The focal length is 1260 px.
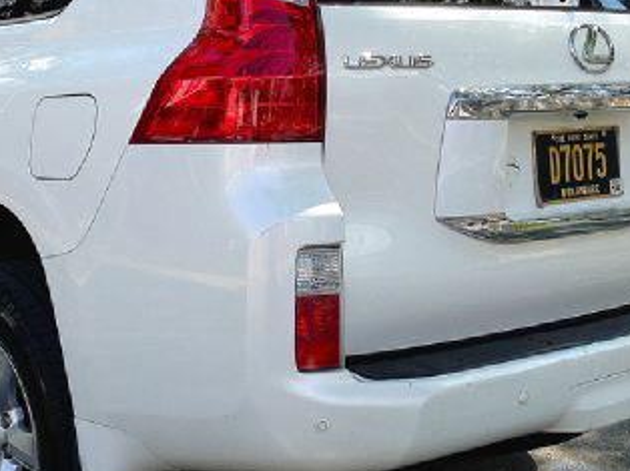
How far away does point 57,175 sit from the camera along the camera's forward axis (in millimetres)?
2861

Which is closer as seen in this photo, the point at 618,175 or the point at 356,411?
the point at 356,411

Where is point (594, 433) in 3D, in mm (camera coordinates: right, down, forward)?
(985, 701, 4631)

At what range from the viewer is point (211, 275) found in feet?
8.52

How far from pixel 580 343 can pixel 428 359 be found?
1.43 ft

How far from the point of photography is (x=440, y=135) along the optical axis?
2.87 meters

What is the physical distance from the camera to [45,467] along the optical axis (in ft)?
9.65

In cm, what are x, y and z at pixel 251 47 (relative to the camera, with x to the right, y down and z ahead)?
(-13, -40, 266)

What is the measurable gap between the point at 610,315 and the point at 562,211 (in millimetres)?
361

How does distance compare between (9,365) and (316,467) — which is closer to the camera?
(316,467)

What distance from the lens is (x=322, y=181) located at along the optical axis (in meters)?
2.66

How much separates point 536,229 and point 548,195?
0.09 meters

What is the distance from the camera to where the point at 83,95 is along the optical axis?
2852 mm

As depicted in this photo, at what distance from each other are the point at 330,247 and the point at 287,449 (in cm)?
42

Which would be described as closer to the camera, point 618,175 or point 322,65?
point 322,65

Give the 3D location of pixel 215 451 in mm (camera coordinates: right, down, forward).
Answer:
(-212, 460, 2695)

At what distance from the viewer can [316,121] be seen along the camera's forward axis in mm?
2674

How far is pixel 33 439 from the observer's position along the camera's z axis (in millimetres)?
3047

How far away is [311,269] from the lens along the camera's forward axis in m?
2.59

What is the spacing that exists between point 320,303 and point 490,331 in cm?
58

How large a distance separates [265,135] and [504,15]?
751 mm
